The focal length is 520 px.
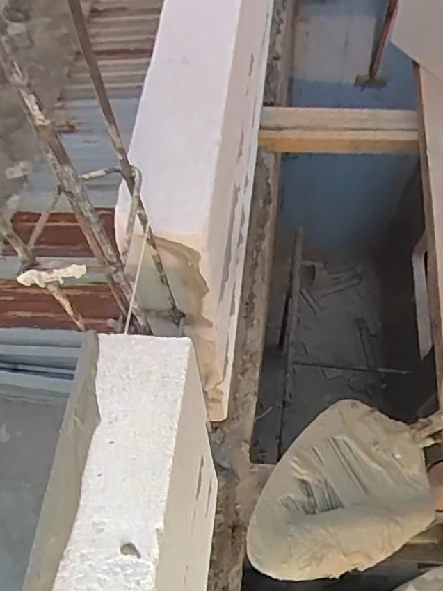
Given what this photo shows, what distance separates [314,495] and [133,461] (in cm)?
17.3

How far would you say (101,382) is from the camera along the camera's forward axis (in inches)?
17.80

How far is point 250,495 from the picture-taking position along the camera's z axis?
0.98 m

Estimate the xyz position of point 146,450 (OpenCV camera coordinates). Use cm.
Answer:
(-6.3, 13.3, 41.7)

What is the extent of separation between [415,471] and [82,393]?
0.27 m

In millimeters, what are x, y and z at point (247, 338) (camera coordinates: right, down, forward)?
(59, 113, 1164)

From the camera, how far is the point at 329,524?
0.910 ft

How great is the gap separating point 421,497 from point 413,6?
1.39m

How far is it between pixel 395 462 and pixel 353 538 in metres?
0.07

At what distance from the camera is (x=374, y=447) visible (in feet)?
1.10

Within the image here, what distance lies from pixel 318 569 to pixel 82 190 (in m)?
0.27

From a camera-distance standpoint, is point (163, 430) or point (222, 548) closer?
point (163, 430)

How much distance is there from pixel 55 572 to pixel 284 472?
199mm

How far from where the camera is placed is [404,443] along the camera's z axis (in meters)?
0.34

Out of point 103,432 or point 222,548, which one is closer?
point 103,432

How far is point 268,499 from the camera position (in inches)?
11.29

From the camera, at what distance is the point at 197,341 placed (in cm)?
72.5

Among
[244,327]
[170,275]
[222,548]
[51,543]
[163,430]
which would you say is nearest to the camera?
[51,543]

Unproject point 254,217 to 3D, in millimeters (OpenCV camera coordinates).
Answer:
(82, -171, 1343)

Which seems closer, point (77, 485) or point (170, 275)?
point (77, 485)

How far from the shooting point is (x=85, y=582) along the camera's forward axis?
36.2cm

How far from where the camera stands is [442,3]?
139.9 cm

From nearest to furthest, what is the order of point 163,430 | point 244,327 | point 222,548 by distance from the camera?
1. point 163,430
2. point 222,548
3. point 244,327
